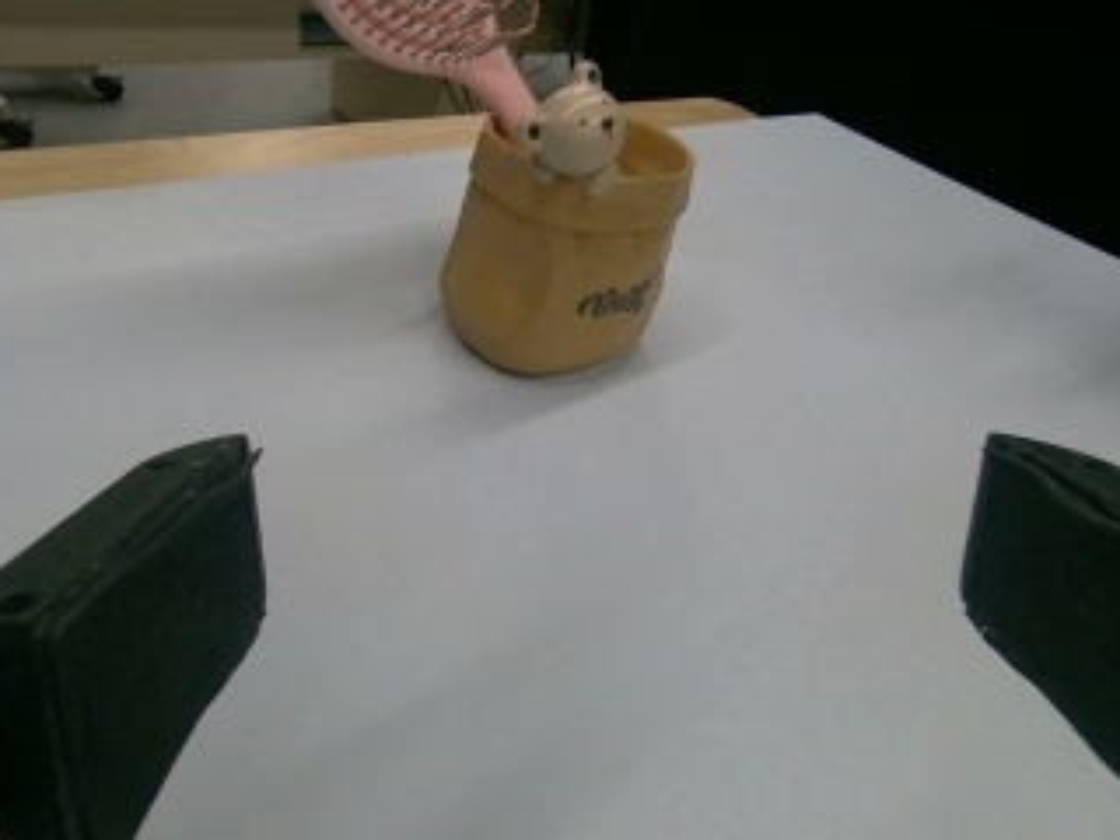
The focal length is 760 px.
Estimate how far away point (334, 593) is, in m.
0.197
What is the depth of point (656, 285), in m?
0.286
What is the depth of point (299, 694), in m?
0.174
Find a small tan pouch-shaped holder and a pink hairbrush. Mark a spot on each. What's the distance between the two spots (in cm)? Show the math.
Small tan pouch-shaped holder: pixel (554, 260), depth ~ 25.1 cm
Pink hairbrush: pixel (425, 36), depth ~ 24.2 cm
Offset across the image ~ 8.1 cm
Depth offset = 25.1 - 24.2 = 0.9 cm
Distance = sqrt(offset across the image**2 + depth offset**2) = sqrt(8.1**2 + 0.9**2) = 8.1 cm
